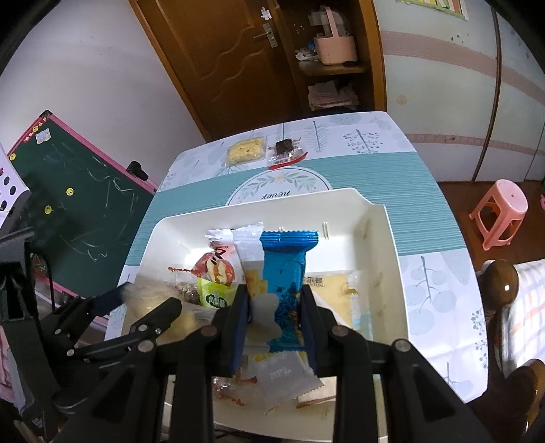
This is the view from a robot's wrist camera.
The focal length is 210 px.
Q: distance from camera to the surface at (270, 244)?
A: about 0.120m
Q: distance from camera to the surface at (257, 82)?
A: about 1.278m
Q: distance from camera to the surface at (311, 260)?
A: about 0.279m
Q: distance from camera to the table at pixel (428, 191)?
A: about 0.287m
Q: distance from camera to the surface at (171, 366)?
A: about 0.059m
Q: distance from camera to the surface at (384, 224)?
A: about 0.190m
